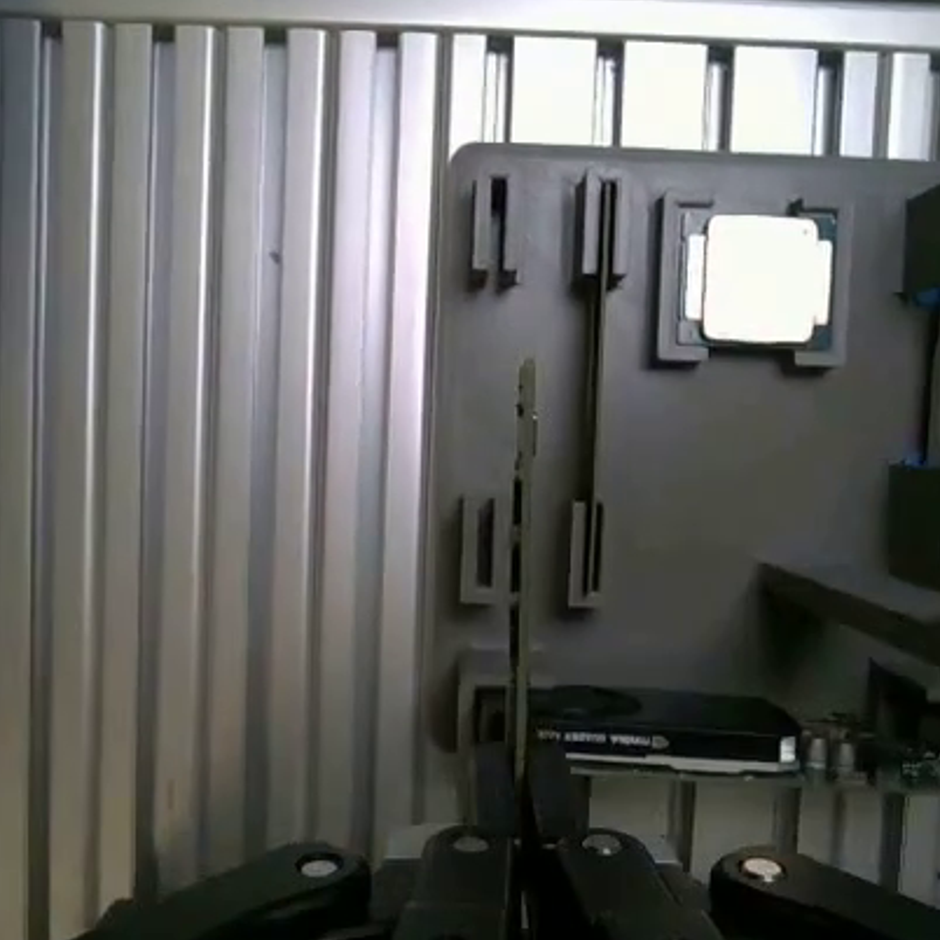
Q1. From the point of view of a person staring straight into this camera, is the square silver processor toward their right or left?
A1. Left

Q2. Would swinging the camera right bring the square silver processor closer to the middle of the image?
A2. Yes

